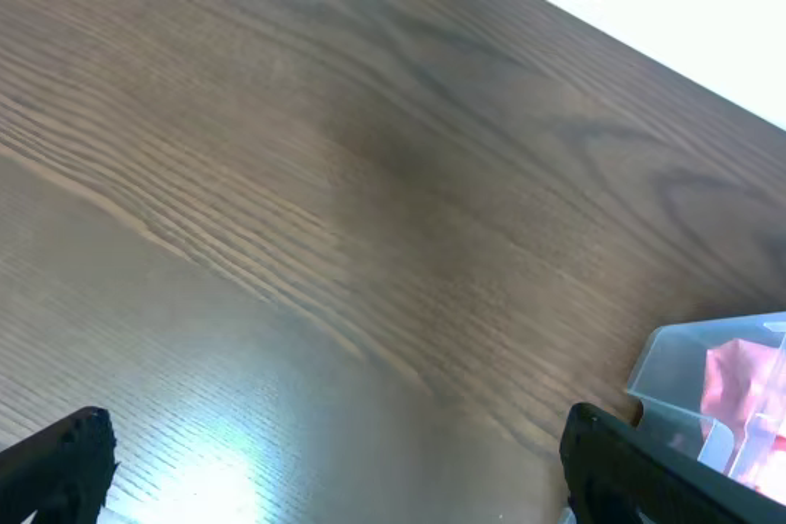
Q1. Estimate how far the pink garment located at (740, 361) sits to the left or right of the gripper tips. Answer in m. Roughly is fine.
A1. right: 0.29 m

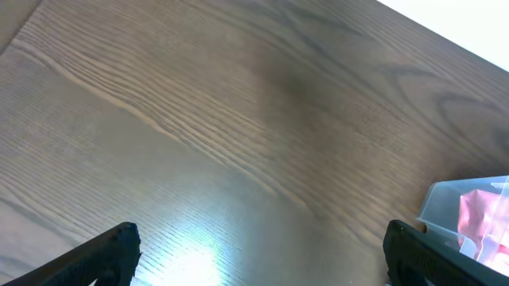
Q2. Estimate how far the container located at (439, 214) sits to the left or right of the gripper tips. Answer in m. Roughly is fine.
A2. right: 0.26 m

